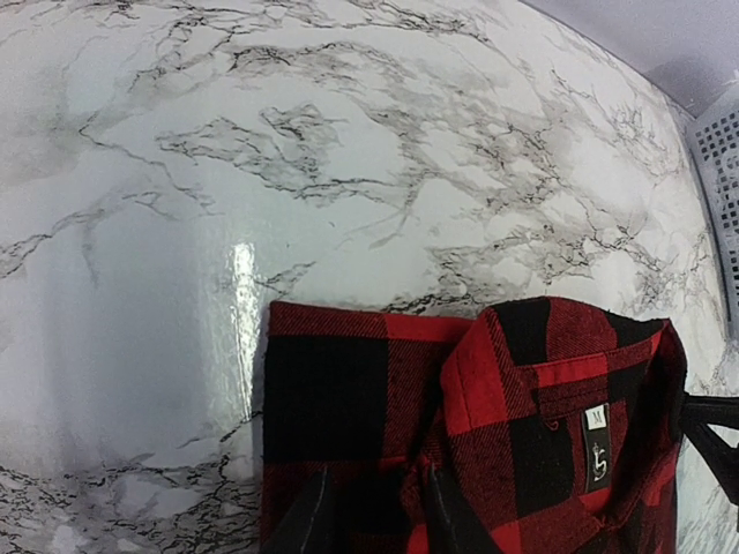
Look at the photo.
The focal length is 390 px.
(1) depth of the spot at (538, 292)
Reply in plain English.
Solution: In camera coordinates, the spot at (538, 292) has a depth of 0.185 m.
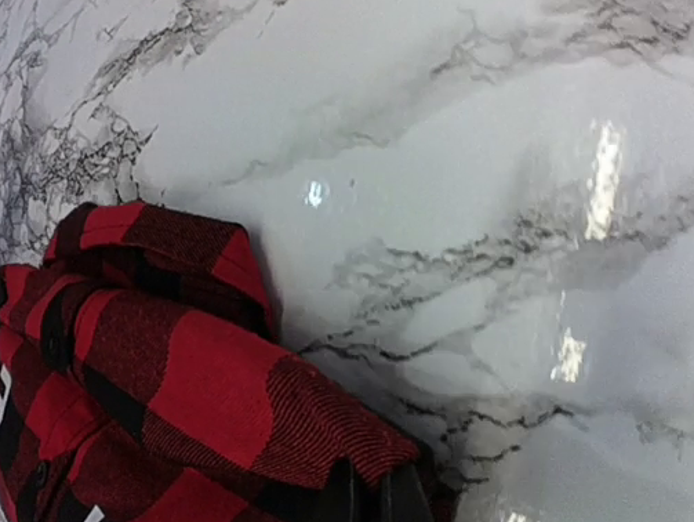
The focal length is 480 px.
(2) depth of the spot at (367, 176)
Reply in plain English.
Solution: In camera coordinates, the spot at (367, 176) has a depth of 0.142 m.
